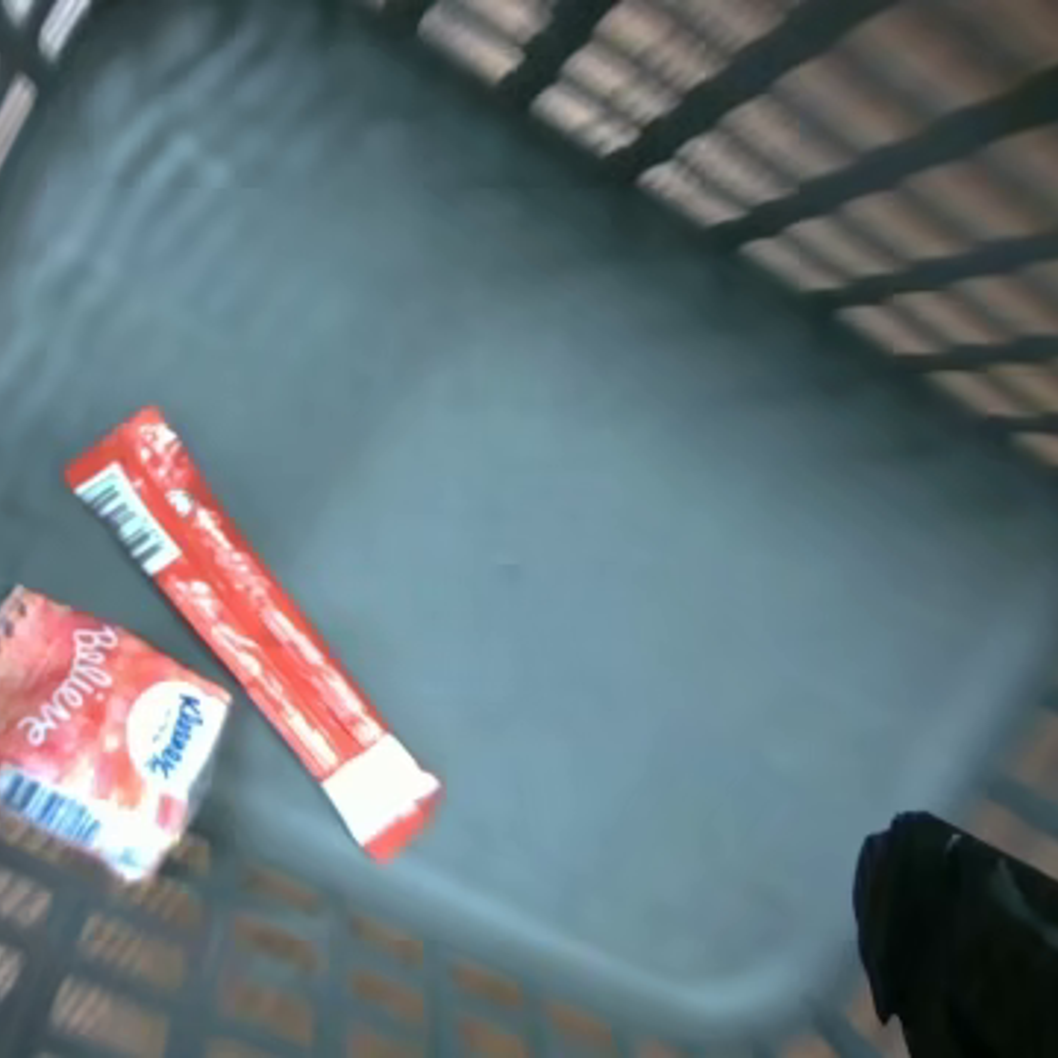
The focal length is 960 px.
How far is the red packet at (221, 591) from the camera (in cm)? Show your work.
Actual size ~ 15.6 cm
Endpoints: (107, 439), (407, 838)
Size in the image = sqrt((407 - 107)**2 + (838 - 439)**2) = 499 px
Distance = focal length * actual size / size in the image = 960 * 15.6 / 499 = 30.0 cm
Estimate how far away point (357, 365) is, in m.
0.29
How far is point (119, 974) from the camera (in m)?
0.22
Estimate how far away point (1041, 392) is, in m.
0.27
